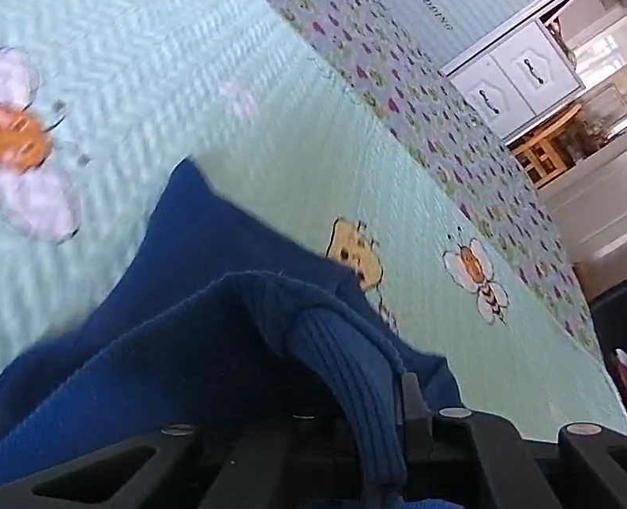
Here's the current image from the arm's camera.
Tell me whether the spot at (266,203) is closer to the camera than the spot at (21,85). No
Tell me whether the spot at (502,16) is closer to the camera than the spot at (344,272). No
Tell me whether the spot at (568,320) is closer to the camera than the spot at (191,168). No
